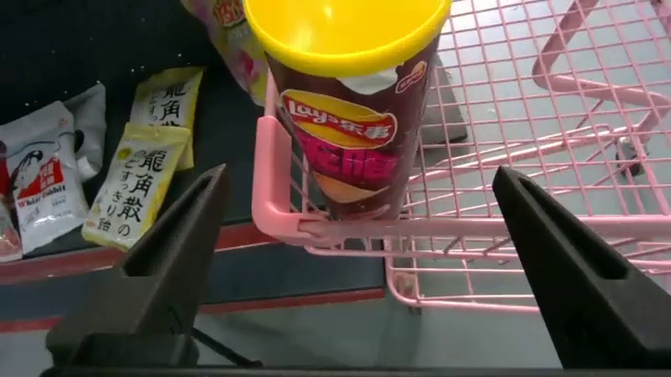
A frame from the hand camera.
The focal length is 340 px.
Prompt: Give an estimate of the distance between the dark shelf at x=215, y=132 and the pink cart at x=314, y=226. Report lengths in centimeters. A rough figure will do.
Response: 40 centimetres

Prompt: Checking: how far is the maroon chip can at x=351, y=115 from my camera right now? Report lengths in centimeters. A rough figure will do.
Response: 13 centimetres

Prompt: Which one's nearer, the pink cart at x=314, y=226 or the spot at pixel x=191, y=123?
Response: the pink cart at x=314, y=226

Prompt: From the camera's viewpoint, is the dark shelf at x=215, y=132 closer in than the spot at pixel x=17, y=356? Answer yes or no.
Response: yes

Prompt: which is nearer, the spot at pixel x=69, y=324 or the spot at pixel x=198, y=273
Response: the spot at pixel x=69, y=324

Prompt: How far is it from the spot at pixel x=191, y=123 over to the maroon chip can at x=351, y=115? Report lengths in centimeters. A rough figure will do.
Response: 47 centimetres

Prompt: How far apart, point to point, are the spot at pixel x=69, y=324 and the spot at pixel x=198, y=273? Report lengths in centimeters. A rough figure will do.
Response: 3 centimetres

